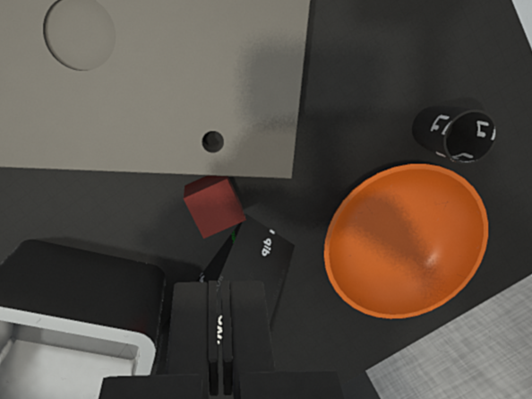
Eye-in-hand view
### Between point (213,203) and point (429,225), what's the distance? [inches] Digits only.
6

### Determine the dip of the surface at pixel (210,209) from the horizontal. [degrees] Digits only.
0

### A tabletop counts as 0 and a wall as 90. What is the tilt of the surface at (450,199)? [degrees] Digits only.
45

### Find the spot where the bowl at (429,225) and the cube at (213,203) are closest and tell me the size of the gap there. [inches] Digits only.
2

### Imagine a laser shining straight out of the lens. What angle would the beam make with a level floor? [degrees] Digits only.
70

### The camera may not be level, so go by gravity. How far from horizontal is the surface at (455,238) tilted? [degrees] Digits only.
45

